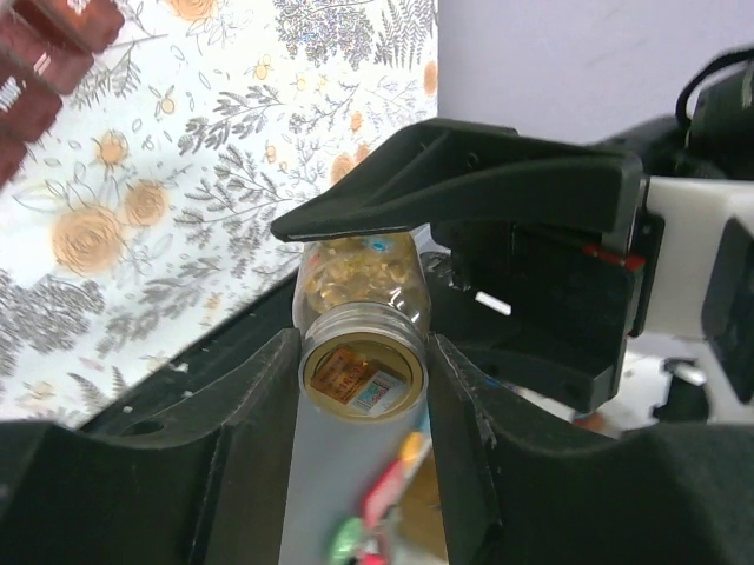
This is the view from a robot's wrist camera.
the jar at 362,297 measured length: 6.7 cm.
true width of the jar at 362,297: 4.3 cm.
